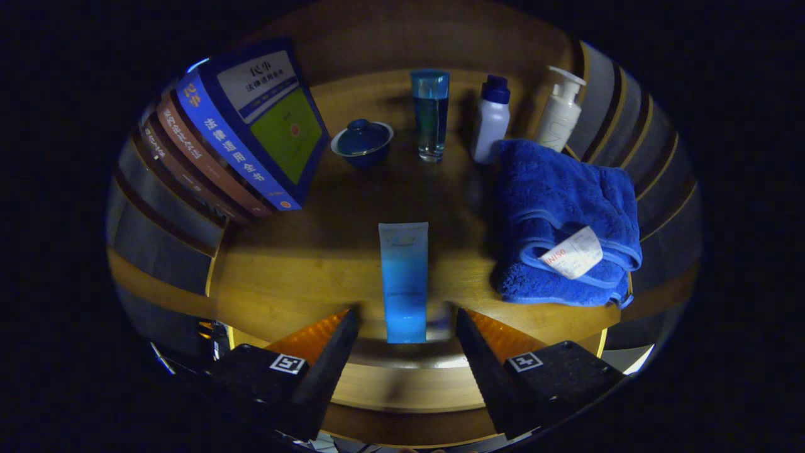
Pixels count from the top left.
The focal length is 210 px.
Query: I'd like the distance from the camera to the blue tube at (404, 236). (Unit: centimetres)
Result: 18.1 cm
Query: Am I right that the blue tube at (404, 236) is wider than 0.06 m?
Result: no
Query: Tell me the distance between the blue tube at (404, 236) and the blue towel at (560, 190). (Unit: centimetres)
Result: 13.7 cm
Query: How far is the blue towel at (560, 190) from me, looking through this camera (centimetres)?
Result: 11.8 cm
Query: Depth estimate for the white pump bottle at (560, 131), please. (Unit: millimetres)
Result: 158 mm
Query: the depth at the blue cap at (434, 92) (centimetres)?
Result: 14.2 cm
